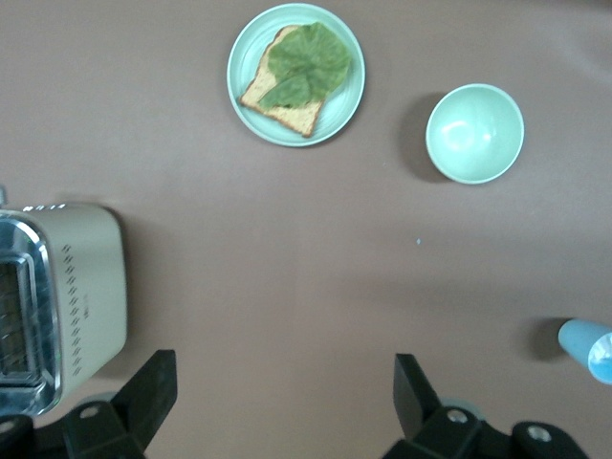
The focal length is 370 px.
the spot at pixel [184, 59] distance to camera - 21.8 inches
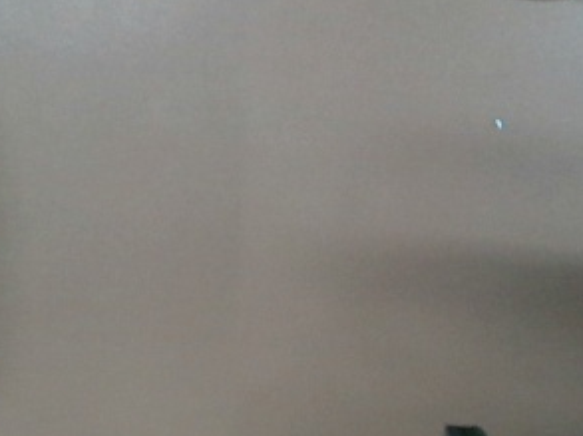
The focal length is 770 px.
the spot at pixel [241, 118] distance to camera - 22.7 inches
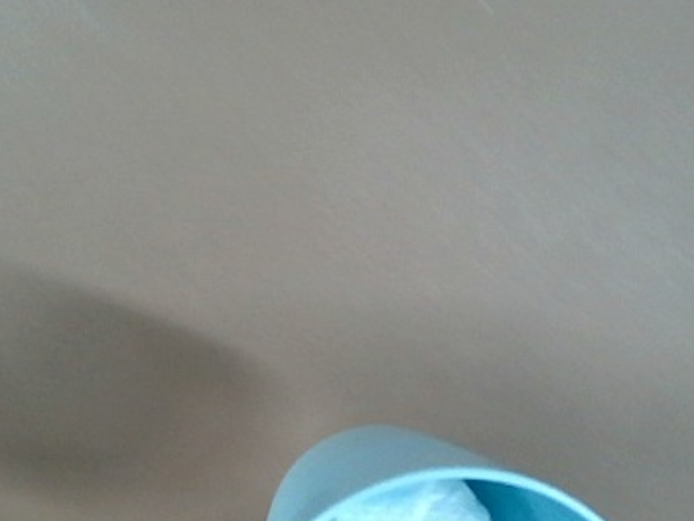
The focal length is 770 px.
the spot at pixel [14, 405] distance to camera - 10.1 inches
